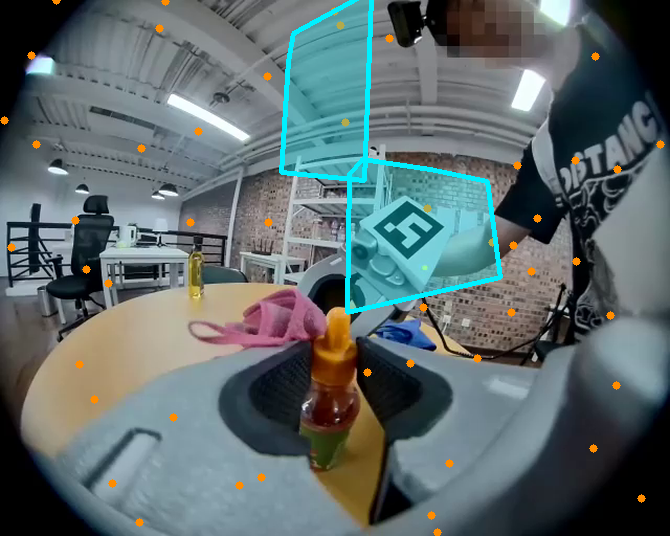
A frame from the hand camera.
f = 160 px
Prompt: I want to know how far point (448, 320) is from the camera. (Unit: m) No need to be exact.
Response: Approximately 1.6 m.

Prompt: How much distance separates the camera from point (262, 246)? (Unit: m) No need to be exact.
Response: Approximately 2.8 m.

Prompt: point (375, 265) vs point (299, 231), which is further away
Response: Point (299, 231).

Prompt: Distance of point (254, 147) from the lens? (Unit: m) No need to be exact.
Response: Approximately 2.2 m.

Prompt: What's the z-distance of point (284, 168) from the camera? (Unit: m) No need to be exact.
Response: Approximately 2.5 m.

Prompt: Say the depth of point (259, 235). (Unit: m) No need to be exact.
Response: Approximately 2.8 m.

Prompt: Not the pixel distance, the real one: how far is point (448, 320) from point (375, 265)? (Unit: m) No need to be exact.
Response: Approximately 2.0 m.

